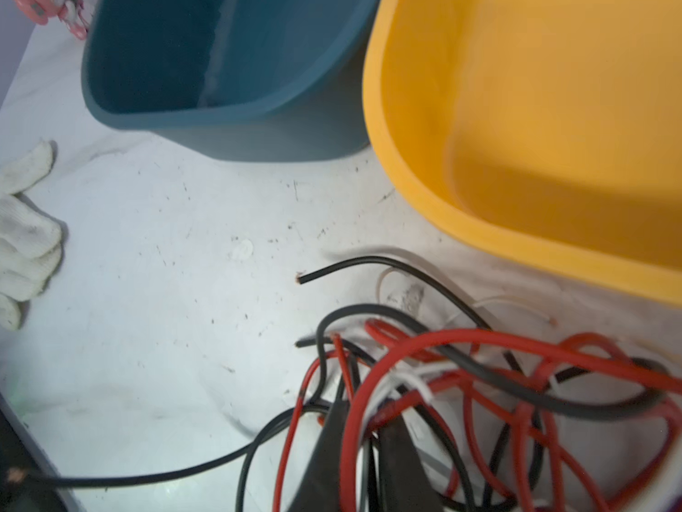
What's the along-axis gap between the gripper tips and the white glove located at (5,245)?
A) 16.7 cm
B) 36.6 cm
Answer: A) 16.7 cm
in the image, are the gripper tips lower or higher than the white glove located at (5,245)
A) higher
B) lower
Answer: B) lower
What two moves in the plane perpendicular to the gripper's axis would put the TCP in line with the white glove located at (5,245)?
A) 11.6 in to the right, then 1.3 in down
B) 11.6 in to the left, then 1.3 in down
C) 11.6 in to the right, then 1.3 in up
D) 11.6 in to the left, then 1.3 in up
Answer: B) 11.6 in to the left, then 1.3 in down
